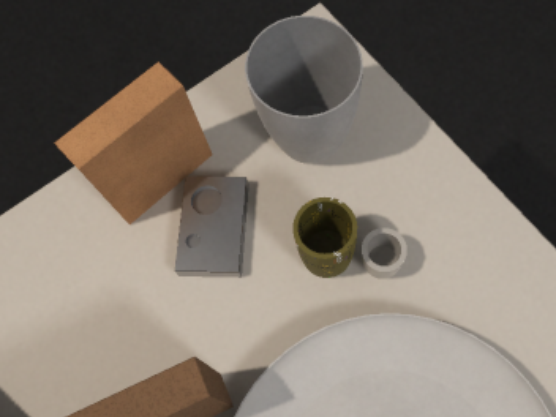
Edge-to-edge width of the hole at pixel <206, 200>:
1.1 inches
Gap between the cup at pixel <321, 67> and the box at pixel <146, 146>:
1.9 inches
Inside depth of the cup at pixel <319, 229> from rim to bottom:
2.7 inches
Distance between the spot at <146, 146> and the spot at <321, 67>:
6.7 inches
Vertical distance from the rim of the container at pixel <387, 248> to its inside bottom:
1.2 inches
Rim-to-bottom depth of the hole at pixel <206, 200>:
0.3 inches
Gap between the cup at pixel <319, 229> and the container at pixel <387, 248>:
0.2 inches
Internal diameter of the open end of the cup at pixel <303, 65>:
3.5 inches
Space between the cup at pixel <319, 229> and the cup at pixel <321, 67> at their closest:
1.9 inches
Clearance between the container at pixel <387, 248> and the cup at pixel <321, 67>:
3.2 inches
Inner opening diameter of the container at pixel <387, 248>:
1.1 inches
